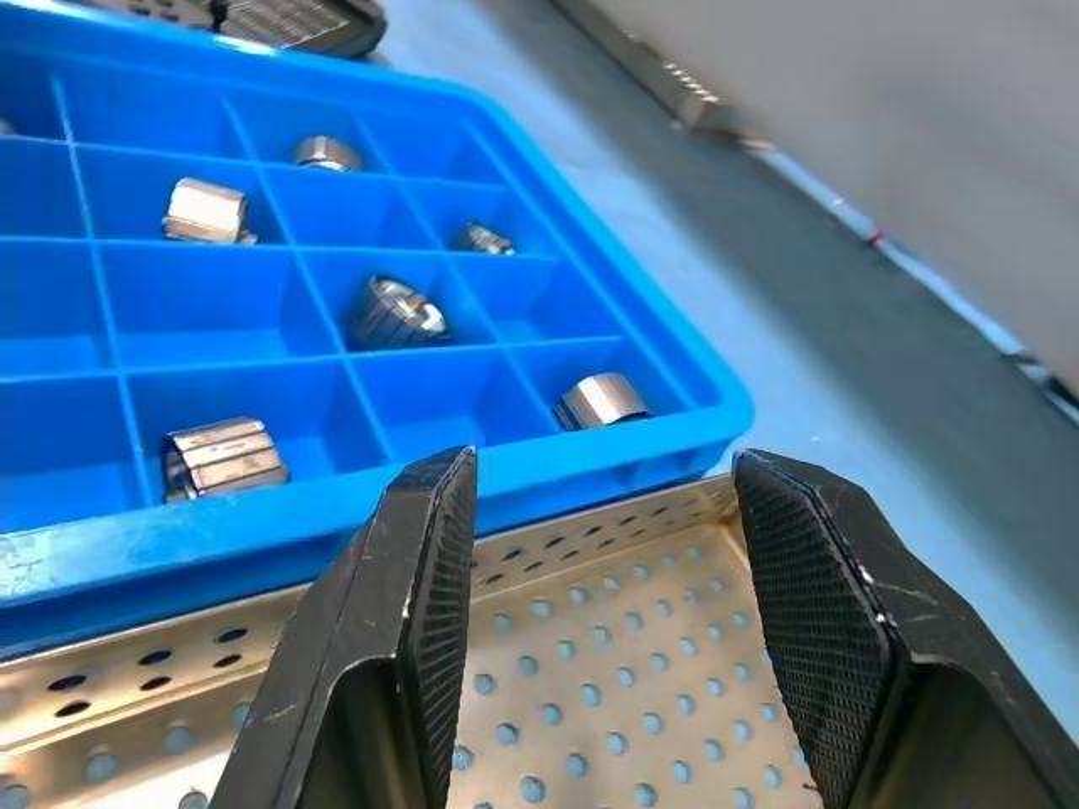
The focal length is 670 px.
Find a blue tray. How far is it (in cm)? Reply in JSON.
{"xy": [144, 100], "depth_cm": 23.6}
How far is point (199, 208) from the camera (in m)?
0.213
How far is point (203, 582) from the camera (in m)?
0.130
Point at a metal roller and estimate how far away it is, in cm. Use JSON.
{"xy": [391, 316], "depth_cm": 22.6}
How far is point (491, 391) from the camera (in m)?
0.232
